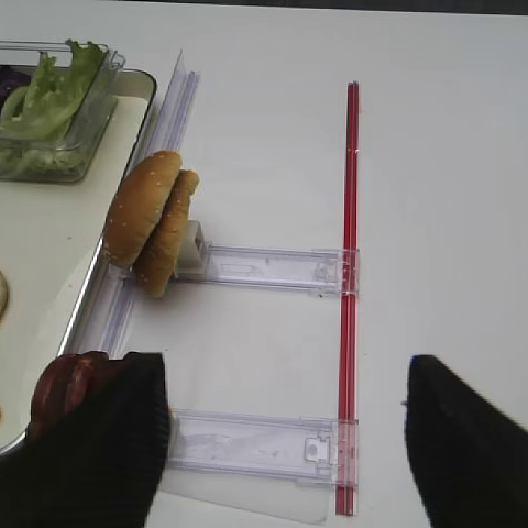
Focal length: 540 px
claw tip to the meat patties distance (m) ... 0.211
